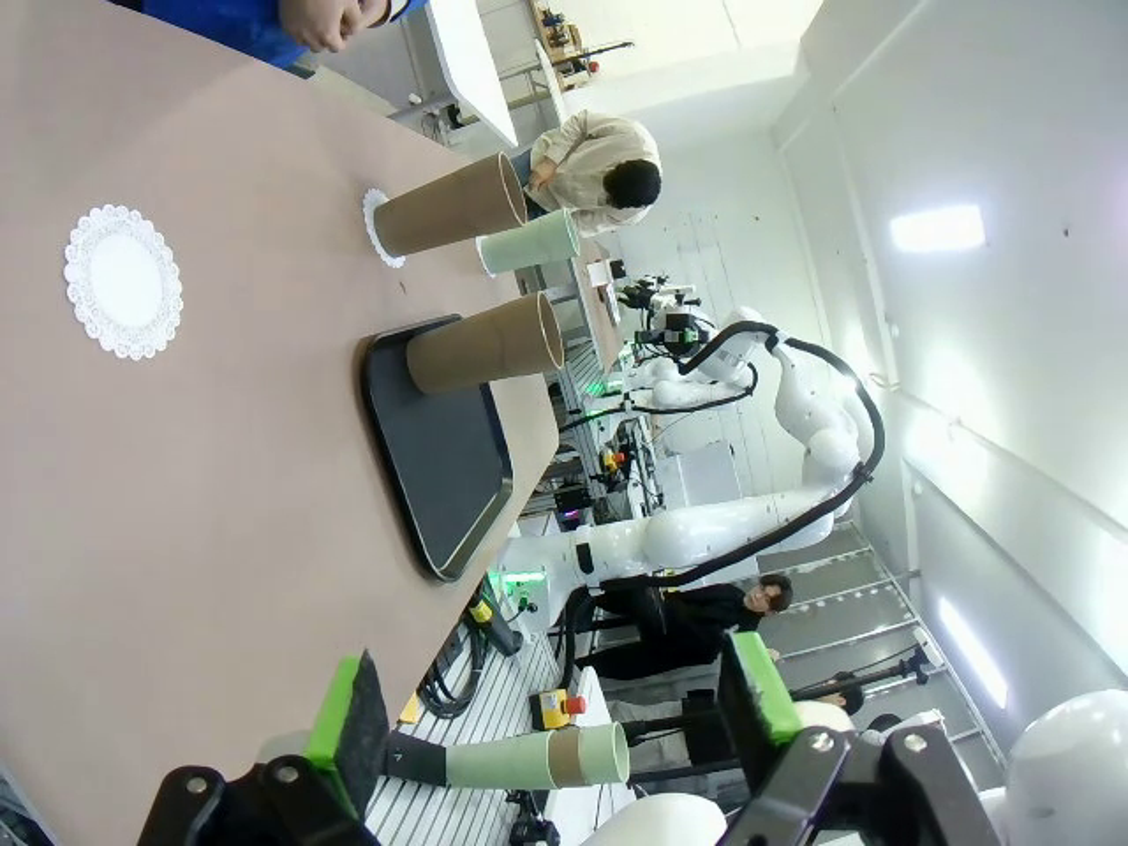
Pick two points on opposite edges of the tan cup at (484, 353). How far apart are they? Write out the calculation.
Physical size ≈ 7.0 cm
Opposite edges: (477, 314), (490, 380)
Apparent size = √((490 - 477)² + (380 - 314)²) = 67 px
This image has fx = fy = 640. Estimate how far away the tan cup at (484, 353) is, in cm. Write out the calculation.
Distance from the camera = focal length · physical size / apparent size = 640 · 7.0 / 67 = 66.9 cm
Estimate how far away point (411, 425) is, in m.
0.656
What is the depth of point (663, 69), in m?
3.733
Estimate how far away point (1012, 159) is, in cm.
213.3
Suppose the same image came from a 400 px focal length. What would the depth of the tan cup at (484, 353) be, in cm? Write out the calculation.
Distance from the camera = focal length · physical size / apparent size = 400 · 7.0 / 67 = 41.8 cm
